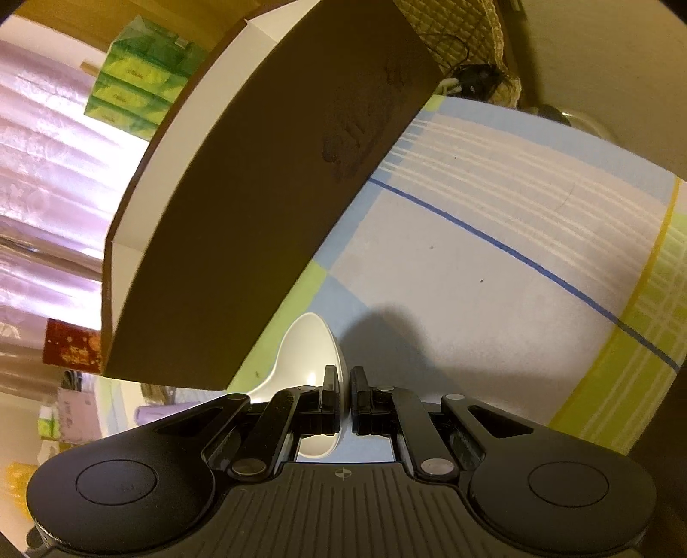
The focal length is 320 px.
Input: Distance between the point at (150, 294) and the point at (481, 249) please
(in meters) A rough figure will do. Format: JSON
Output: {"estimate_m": 0.21}
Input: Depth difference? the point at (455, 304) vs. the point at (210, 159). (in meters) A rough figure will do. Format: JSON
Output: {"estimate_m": 0.03}
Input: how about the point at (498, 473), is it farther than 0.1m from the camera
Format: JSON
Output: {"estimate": false}
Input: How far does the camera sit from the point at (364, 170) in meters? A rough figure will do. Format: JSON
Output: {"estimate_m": 0.23}
